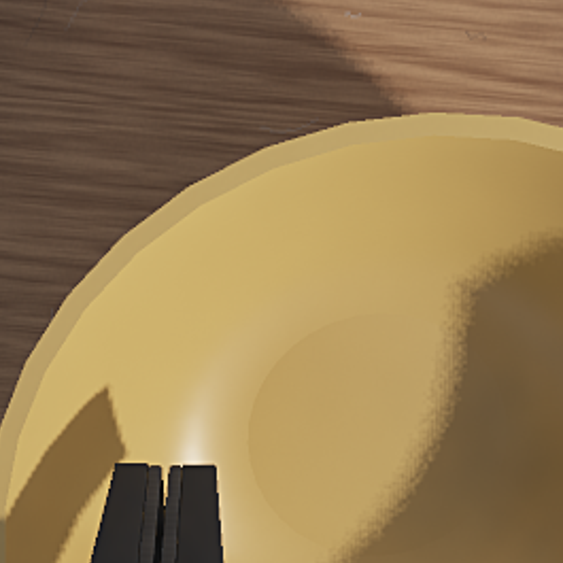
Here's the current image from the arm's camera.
What's the camera's distance to the surface at (413,360)?
=> 161 mm
Distance of the surface at (532,462) from the lens?
=> 167 mm
How far does the camera sit from the bowl at (449,485)?
=> 168 mm
How far does the camera sit from the surface at (326,504)?
=> 168 mm
What distance is the surface at (442,260) from the camera at?
=> 153 mm
